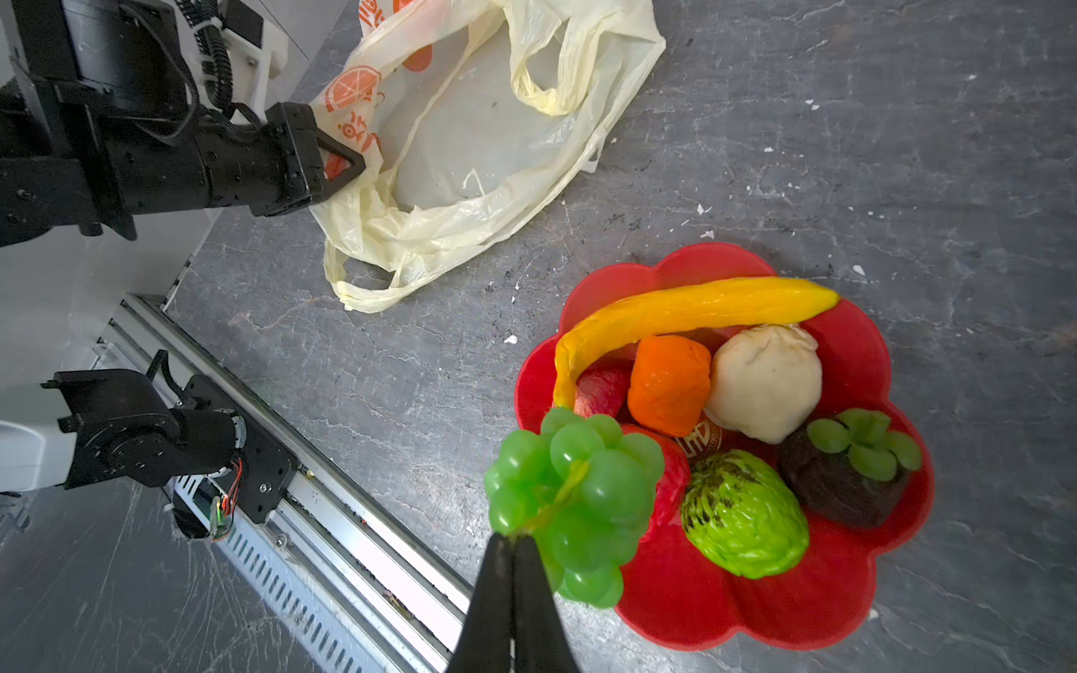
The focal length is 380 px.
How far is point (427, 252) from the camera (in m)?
0.361
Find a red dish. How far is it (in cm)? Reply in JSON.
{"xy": [686, 604], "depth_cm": 24.2}
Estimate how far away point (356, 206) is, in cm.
38.1
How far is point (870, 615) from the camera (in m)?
0.250
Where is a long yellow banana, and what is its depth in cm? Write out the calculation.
Pixel: (772, 300)
Endpoints: (556, 369), (796, 278)
Apparent size = sqrt((796 - 556)^2 + (369 - 278)^2) = 257 px
Physical size: about 16.7 cm
Depth = focal length * physical size / apparent size = 380 * 16.7 / 257 = 24.7 cm
